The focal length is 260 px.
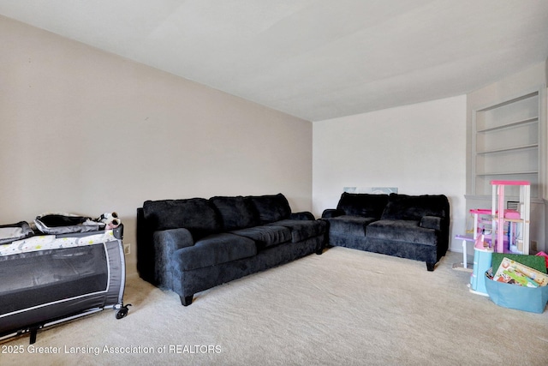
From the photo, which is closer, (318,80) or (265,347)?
(265,347)

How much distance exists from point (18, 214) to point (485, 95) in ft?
17.6

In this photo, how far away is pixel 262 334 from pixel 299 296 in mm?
681

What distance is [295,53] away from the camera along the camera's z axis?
2646 mm

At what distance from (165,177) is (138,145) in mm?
473

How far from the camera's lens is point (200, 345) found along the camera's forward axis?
1681 millimetres

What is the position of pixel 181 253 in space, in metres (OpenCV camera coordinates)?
(-0.79, 0.59, 2.20)

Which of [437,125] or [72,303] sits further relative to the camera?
[437,125]

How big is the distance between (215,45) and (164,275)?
222 cm

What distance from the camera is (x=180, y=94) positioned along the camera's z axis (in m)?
3.25

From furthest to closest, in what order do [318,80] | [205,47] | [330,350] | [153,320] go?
[318,80]
[205,47]
[153,320]
[330,350]

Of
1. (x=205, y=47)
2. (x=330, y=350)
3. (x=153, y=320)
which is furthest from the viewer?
(x=205, y=47)

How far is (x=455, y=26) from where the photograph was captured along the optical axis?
2168mm

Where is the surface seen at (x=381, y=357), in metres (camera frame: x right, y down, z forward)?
(0.65, 1.04, 1.56)

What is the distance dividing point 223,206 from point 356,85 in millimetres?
2400

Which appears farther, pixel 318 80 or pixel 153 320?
pixel 318 80

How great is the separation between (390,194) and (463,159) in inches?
44.6

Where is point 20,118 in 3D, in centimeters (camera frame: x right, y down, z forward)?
(-210, -53, 216)

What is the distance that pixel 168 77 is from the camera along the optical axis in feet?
10.3

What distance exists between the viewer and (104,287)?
6.55ft

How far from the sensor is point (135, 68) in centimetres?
286

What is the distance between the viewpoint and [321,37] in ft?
7.69

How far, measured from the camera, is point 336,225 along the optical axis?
12.9 ft
